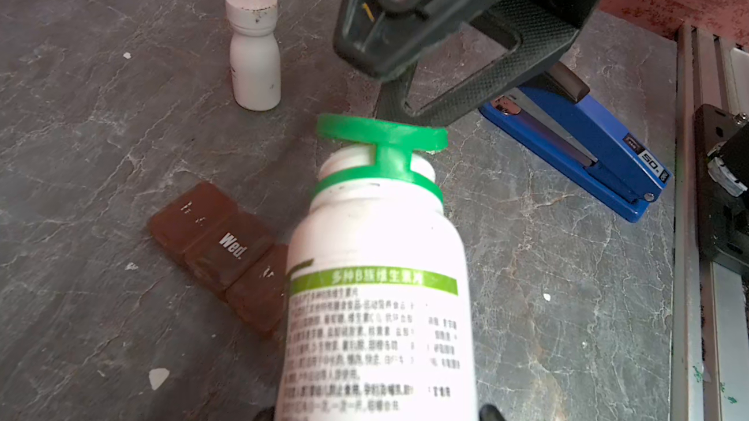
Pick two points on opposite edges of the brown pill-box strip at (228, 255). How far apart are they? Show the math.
Physical size ≈ 4.2 cm
Edge pixels: (203, 285), (259, 219)
Size in pixels = √((259 - 203)² + (285 - 219)²) = 87 px
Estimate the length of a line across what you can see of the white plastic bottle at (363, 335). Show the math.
Physical size ≈ 4.2 cm
Edge pixels: (287, 335), (471, 335)
Size in pixels = 471 - 287 = 184 px
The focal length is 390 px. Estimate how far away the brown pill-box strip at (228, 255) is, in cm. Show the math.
Distance = focal length × physical size / size in pixels = 390 × 4.2 / 87 = 18.8 cm
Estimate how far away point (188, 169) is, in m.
0.25
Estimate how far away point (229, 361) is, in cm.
18.9
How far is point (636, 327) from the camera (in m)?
0.24
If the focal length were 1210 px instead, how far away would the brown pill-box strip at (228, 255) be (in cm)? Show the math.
Distance = focal length × physical size / size in pixels = 1210 × 4.2 / 87 = 58.4 cm
